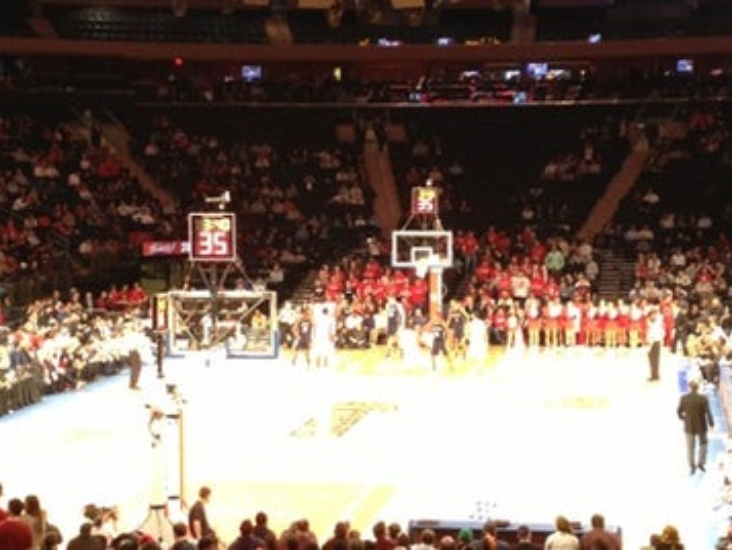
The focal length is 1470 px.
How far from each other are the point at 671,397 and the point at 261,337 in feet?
25.1

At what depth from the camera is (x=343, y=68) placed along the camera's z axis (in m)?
50.7

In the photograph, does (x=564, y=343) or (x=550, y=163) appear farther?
(x=550, y=163)

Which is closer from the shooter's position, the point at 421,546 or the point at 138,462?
the point at 421,546

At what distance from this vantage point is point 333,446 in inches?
881

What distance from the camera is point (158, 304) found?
894 inches

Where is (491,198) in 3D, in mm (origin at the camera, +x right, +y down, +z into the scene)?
(3694, -2272, 43499)

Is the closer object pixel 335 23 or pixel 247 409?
pixel 247 409

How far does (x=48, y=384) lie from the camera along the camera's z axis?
27895 millimetres

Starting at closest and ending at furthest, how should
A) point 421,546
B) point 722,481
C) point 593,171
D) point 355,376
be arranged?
point 421,546 < point 722,481 < point 355,376 < point 593,171

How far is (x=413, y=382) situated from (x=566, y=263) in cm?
1118

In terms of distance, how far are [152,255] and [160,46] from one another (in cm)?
896

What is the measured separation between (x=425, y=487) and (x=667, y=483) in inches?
128

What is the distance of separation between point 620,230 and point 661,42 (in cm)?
743

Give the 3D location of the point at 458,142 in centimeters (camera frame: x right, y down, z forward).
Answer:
(287, -411, 4574)

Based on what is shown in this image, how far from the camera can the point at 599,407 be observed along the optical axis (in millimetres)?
25863

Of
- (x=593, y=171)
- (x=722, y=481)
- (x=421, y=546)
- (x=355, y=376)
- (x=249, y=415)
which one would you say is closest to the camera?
(x=421, y=546)

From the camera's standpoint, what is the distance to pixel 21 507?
13.2 m

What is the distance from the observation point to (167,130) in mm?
45972

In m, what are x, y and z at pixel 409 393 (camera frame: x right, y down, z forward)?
(0.81, 2.22, 27.67)

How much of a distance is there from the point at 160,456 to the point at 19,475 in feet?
16.1

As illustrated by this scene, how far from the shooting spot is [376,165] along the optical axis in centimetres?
4557

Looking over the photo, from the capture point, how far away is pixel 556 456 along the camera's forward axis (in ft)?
70.2
